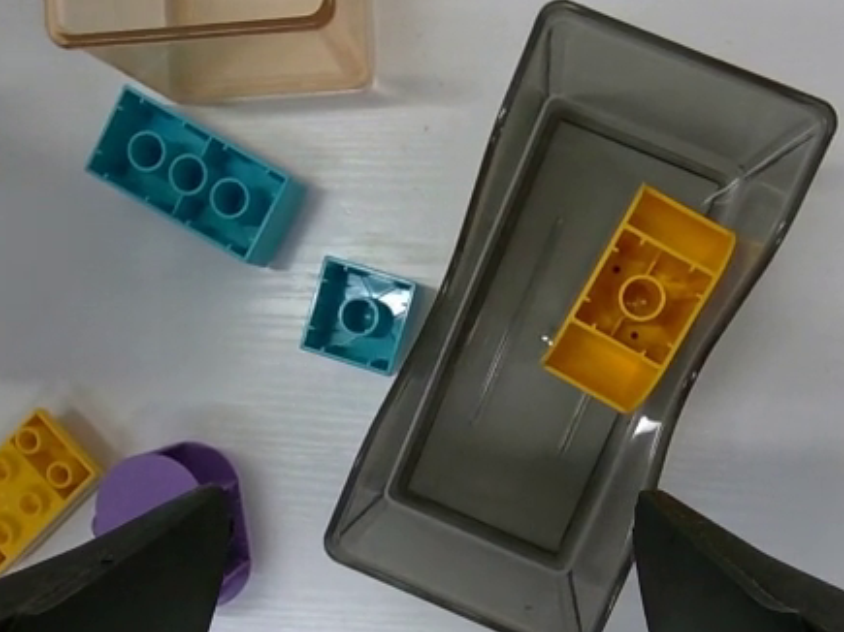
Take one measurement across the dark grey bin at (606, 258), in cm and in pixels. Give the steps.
Physical size ≈ 15.8 cm
Endpoints: (455, 611), (695, 52)
Size in pixels = √((695 - 455)² + (611 - 52)²) = 608 px
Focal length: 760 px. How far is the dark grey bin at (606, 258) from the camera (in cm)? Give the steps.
Depth = focal length × physical size / size in pixels = 760 × 15.8 / 608 = 19.8 cm
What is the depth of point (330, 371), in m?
0.270
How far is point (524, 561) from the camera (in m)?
0.265
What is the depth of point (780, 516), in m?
0.261
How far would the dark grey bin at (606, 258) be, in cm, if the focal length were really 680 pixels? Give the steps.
Depth = focal length × physical size / size in pixels = 680 × 15.8 / 608 = 17.7 cm
